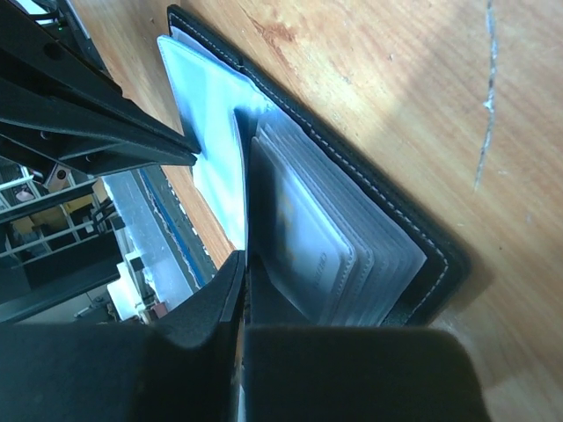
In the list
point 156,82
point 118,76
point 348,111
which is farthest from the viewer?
point 118,76

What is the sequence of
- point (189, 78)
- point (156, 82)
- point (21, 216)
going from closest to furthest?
point (189, 78), point (156, 82), point (21, 216)

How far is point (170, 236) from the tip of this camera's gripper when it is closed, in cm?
26.1

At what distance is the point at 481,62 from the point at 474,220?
32mm

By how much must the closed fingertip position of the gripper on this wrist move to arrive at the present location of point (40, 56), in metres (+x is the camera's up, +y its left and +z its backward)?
(0.089, 0.096, -0.017)

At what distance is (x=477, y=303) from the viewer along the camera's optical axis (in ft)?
0.30

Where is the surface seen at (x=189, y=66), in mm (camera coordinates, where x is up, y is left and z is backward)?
(59, 38, -153)

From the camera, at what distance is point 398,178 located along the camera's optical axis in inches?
3.81

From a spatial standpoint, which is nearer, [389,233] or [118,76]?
[389,233]

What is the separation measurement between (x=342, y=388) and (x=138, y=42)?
266 mm

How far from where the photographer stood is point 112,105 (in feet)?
0.59

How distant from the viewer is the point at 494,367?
0.307 feet

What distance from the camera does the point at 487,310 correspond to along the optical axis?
0.09 meters

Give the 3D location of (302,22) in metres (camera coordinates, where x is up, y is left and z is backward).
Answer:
(0.052, -0.006, -0.104)

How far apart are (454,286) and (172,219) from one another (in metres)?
0.31

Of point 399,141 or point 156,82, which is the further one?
point 156,82

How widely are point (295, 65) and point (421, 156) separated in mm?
50

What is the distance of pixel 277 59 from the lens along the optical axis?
0.12 metres

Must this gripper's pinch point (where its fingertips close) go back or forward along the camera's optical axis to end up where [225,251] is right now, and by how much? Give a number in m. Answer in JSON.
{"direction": "forward", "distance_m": 0.102}

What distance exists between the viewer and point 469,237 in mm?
85

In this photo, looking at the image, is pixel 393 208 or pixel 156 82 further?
pixel 156 82

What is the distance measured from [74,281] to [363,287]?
4790 mm

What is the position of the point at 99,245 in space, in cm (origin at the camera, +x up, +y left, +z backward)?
(-45.6, 239.2, -484.8)

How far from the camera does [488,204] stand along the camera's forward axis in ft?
0.26

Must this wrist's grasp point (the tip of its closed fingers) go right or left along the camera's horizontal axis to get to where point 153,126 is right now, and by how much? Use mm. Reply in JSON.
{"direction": "left", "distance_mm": 52}

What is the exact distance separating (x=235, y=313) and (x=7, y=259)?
5.26 m

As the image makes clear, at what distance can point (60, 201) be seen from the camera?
4.00m
